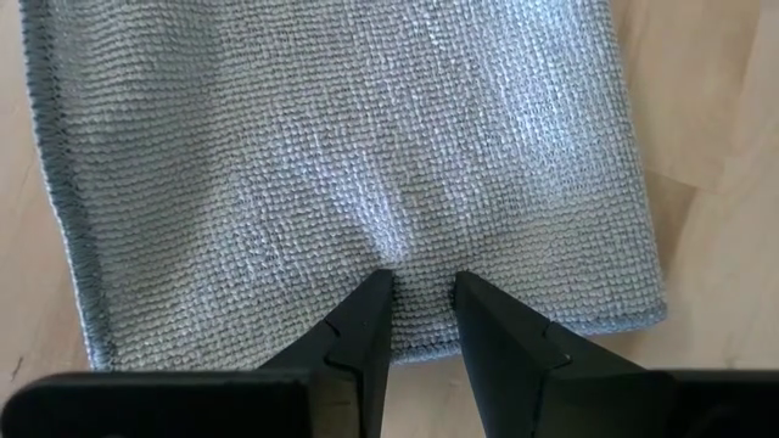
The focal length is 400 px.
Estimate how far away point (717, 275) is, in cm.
10.6
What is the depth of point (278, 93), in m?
0.105
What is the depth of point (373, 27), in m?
0.106
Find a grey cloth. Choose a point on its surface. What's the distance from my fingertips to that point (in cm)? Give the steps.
Where the fingertips would meet: at (429, 291), depth ≈ 11.0 cm
Grey cloth: at (293, 145), depth ≈ 10.4 cm
Ahead = object depth - fingertip depth = 10.4 - 11.0 = -0.6 cm
Right of the fingertips ≈ -3.6 cm
Down from the fingertips ≈ -3.9 cm
Straight-line distance = sqrt(ahead^2 + right^2 + down^2) = sqrt((-0.6)^2 + (-3.6)^2 + (-3.9)^2) = 5.3 cm
